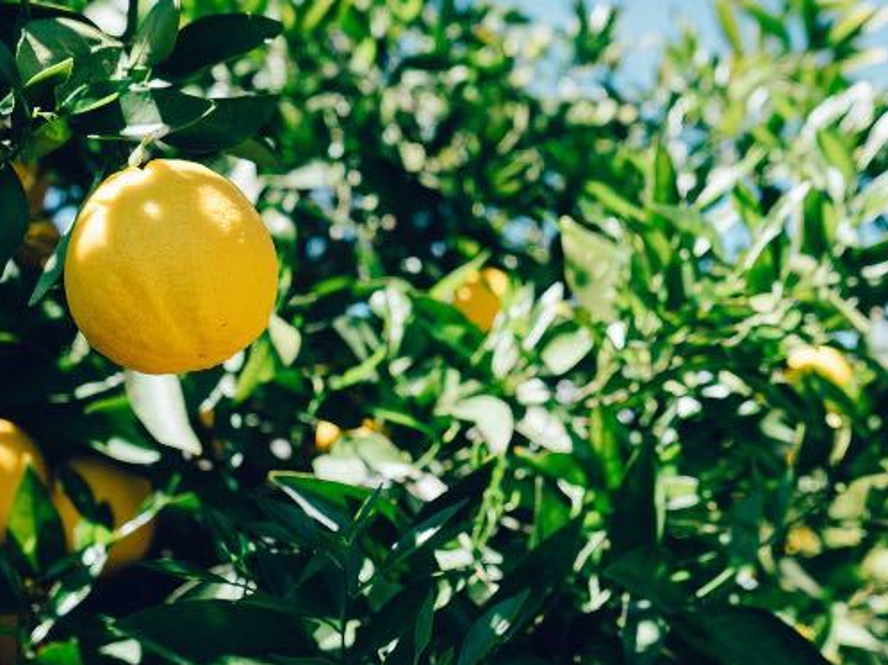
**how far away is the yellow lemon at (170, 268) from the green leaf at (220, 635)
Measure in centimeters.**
Just about 14.4 centimeters.

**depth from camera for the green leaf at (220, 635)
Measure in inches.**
I'd say 20.6 inches.

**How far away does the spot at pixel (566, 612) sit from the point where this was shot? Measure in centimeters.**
About 60.4 centimeters from the camera.

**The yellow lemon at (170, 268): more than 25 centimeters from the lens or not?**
yes

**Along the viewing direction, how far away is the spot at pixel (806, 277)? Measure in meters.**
The spot at pixel (806, 277) sits about 0.667 meters away.

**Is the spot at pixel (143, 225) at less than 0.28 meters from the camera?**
no

